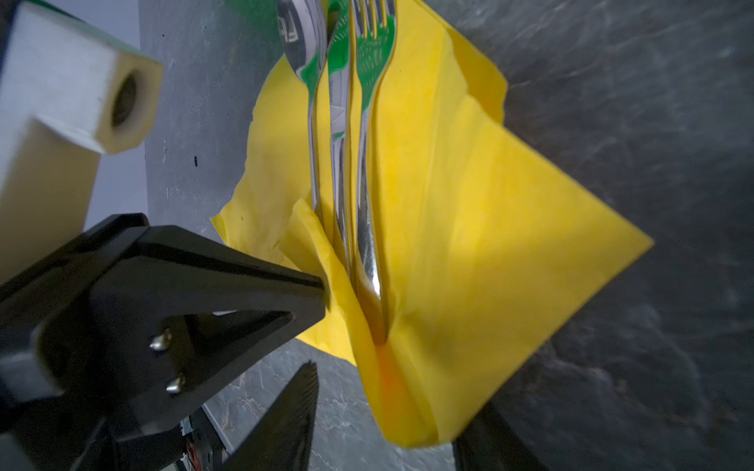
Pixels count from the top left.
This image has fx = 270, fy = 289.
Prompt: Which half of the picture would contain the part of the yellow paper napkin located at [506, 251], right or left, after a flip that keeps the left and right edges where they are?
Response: right

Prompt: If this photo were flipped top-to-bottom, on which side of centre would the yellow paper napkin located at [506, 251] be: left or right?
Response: right

